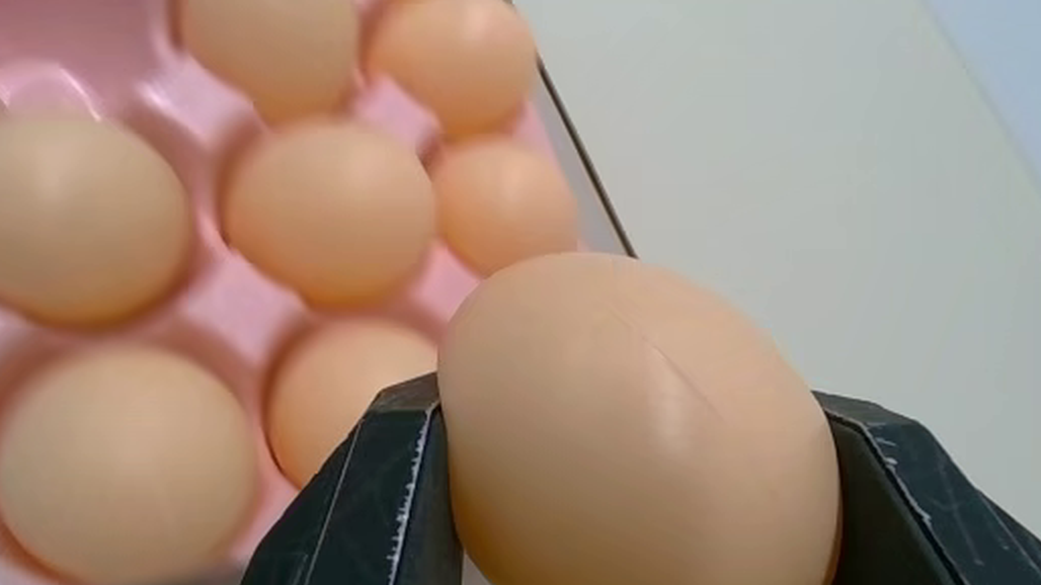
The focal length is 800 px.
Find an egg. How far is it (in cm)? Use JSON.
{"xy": [643, 456], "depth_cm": 7.4}
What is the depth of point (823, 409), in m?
0.085
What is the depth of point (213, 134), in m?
0.170
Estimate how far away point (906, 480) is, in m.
0.071
